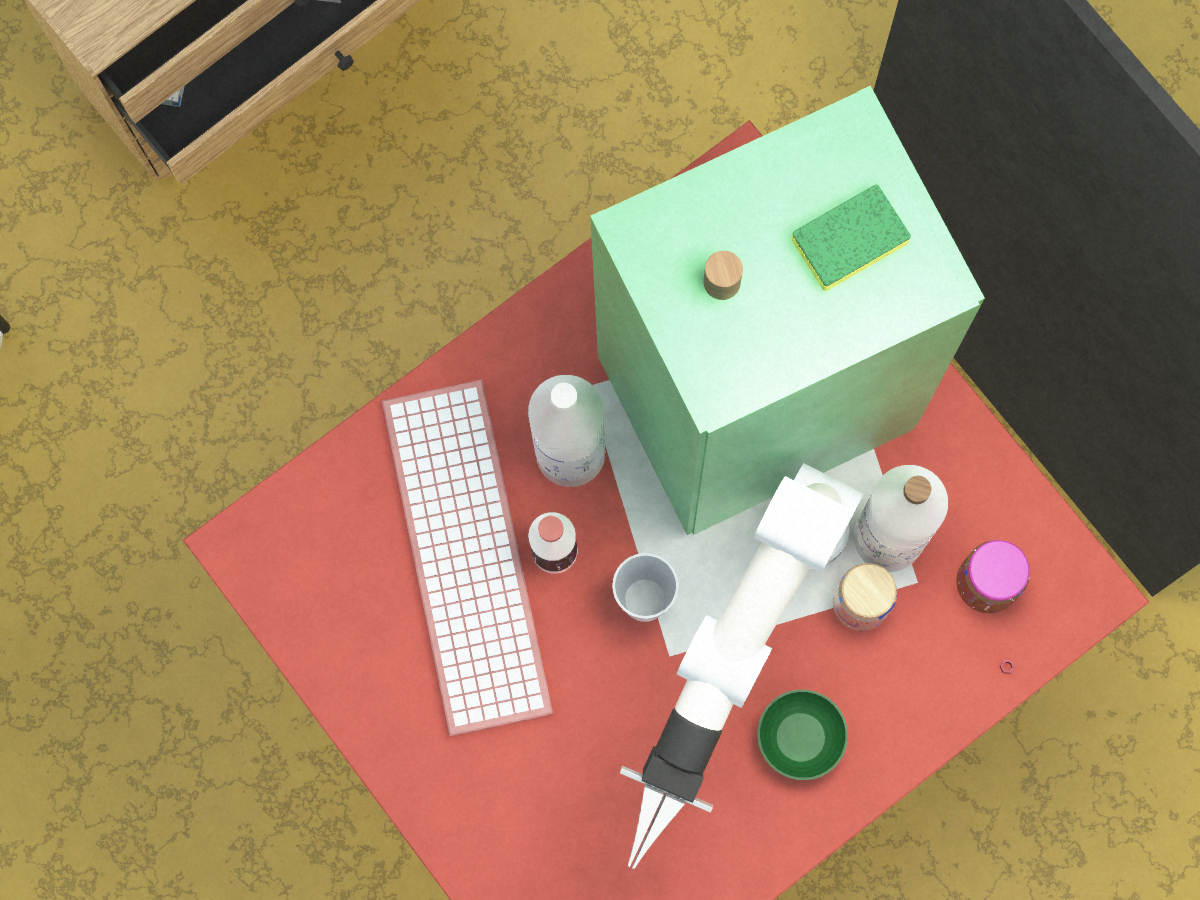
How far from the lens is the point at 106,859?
12.607 ft

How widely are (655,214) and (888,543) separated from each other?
22.19 inches

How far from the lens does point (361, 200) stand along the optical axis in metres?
4.074

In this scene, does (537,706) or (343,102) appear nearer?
(537,706)

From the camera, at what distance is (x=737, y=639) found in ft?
8.318

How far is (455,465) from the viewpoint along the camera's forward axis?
2998 mm

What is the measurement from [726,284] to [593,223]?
167 millimetres

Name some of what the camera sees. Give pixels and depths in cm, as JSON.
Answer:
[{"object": "cylinder", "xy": [723, 275], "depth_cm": 240.2}, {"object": "bottle", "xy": [553, 542], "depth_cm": 284.5}]

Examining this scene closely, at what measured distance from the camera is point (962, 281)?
2.448 m

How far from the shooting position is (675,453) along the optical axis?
8.872ft

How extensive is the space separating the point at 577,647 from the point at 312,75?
1.244m

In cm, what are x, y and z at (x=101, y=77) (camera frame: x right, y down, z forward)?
(-76.4, -57.1, 364.6)

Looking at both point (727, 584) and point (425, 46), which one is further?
point (425, 46)

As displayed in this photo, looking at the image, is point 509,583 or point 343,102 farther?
point 343,102

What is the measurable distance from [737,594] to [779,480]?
400 millimetres

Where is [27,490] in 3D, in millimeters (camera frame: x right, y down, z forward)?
(-956, 68, 3973)

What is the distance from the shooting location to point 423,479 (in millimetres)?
2992

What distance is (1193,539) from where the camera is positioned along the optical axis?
353.8 cm
